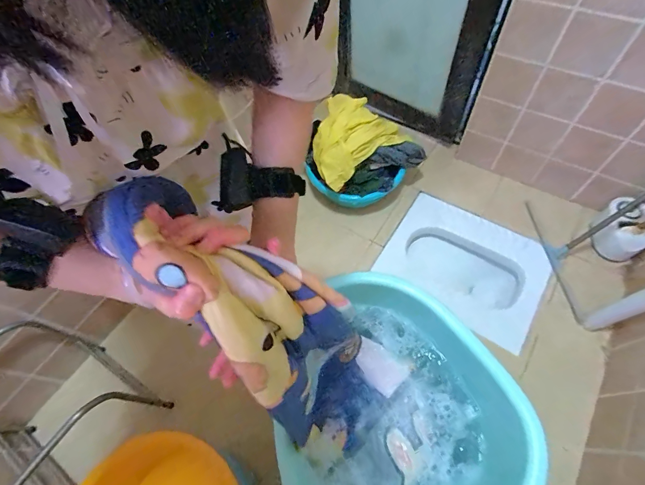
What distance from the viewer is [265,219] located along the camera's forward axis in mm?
417

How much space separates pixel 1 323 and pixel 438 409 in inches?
42.40

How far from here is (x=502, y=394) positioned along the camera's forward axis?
631 mm

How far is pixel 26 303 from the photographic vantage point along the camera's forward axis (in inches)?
34.55

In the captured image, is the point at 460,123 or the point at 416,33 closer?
the point at 416,33

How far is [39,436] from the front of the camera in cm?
100.1

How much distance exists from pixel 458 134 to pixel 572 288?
0.71 meters

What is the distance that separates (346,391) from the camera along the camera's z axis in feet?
2.51

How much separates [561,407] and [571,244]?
1.679 ft

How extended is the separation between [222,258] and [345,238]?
0.98m

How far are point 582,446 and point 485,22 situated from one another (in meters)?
1.23

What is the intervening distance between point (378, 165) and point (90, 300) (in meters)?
1.02

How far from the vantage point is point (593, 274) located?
113.8cm

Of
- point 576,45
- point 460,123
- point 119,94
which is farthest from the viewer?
point 460,123

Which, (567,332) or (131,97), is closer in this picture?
(131,97)

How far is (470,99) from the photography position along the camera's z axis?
1.25 metres

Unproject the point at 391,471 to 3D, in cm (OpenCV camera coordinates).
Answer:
(14.5, 47.6, 69.9)

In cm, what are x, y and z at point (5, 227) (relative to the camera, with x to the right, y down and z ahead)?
(-25.9, -1.3, 27.4)

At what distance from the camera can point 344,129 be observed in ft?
3.67

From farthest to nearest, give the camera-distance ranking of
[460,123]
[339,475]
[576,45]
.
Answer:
[460,123]
[576,45]
[339,475]

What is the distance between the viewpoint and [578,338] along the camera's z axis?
1.03 m

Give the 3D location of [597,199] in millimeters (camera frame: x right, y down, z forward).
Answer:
(1048, -163, 1279)

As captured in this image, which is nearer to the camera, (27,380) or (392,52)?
(27,380)
